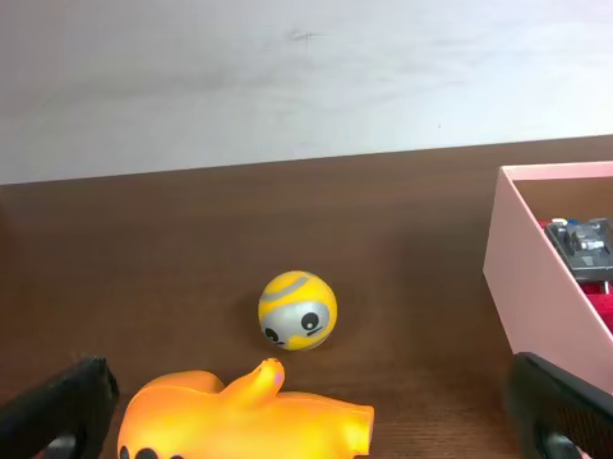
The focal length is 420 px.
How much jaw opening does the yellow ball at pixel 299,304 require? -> Approx. 5.7 cm
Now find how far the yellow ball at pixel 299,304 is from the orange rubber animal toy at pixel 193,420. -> Approx. 11.0 cm
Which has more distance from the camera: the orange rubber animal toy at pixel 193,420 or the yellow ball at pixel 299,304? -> The yellow ball
